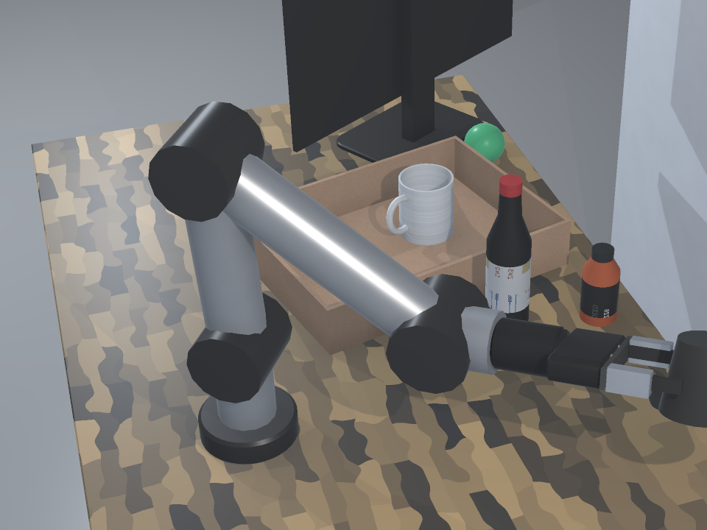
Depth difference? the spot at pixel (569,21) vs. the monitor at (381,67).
2.10m
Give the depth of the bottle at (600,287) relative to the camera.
1.83m
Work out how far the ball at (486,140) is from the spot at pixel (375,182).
0.21m
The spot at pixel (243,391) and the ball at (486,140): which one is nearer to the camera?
the spot at pixel (243,391)
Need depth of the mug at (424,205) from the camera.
2.00m
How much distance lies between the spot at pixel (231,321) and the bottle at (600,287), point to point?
0.54m
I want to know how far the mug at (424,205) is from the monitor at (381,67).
0.30m
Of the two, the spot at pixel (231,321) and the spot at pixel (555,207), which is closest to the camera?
the spot at pixel (231,321)
